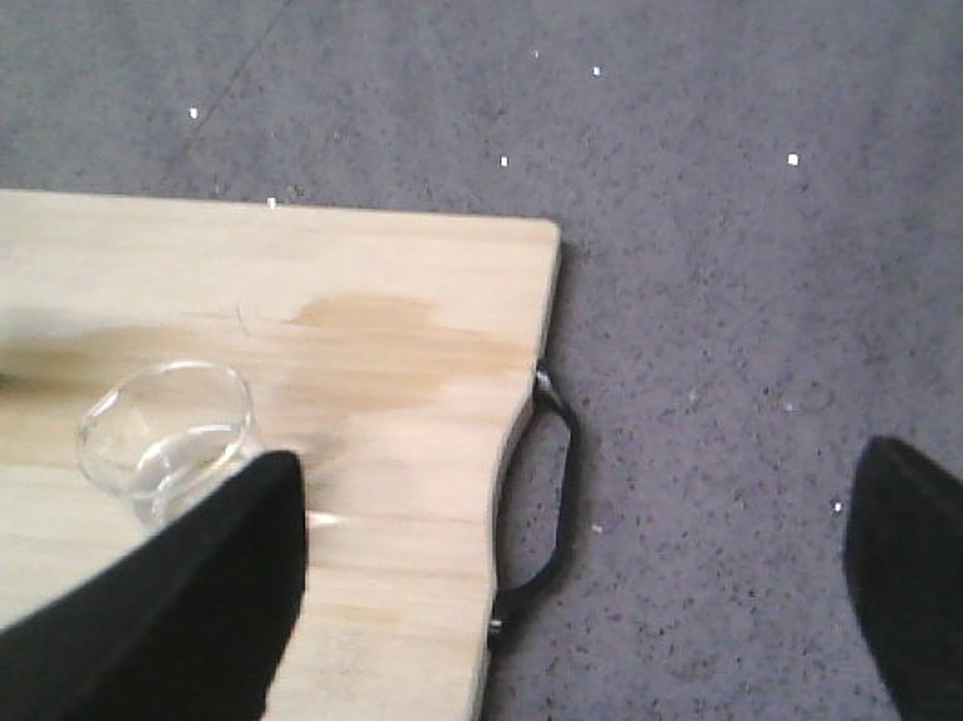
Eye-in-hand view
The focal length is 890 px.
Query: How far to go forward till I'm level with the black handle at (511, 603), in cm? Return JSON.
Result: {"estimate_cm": 13.6}
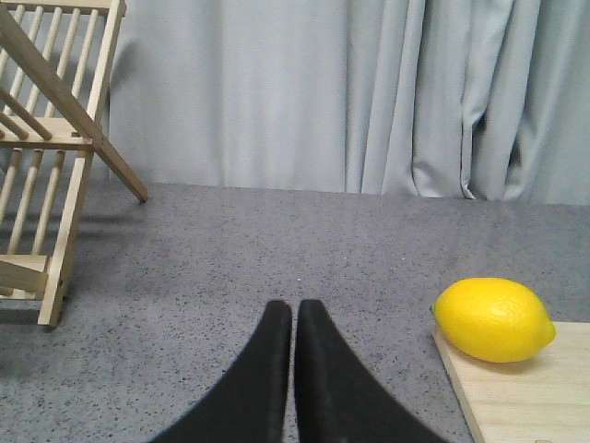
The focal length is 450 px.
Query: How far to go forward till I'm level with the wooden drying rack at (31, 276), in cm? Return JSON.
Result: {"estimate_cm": 24.8}
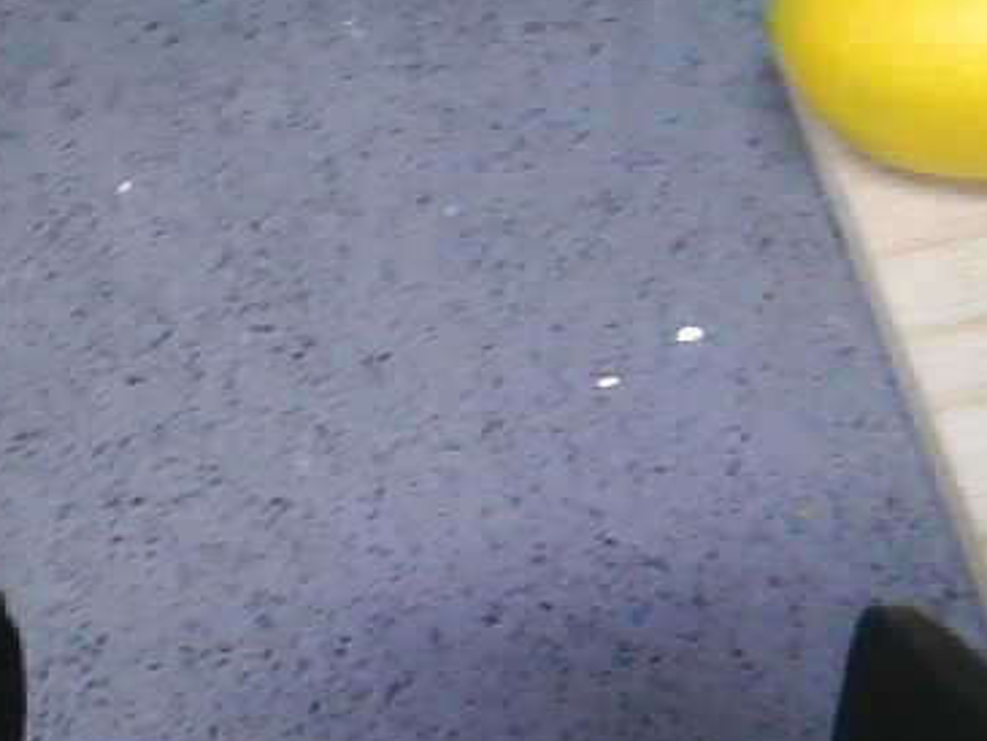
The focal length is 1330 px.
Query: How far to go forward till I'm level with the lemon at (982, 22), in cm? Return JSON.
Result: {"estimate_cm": 17.5}
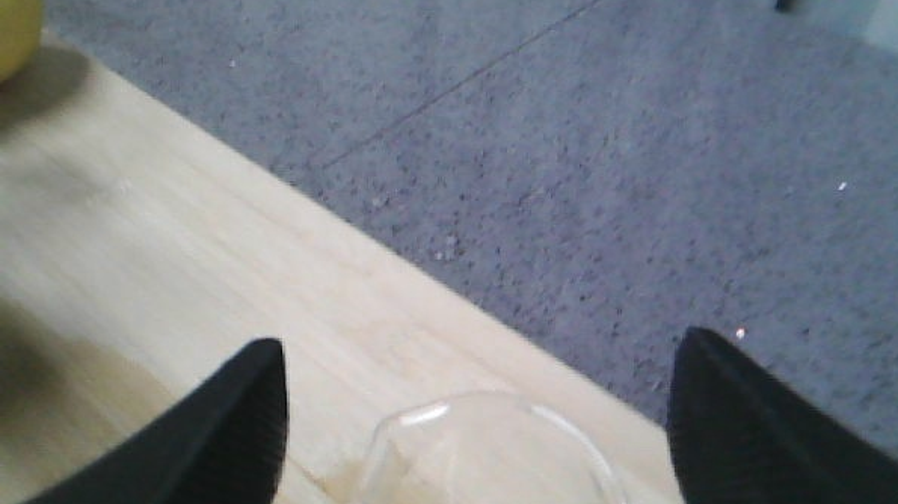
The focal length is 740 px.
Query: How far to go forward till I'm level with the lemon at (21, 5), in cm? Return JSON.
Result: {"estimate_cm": 19.8}
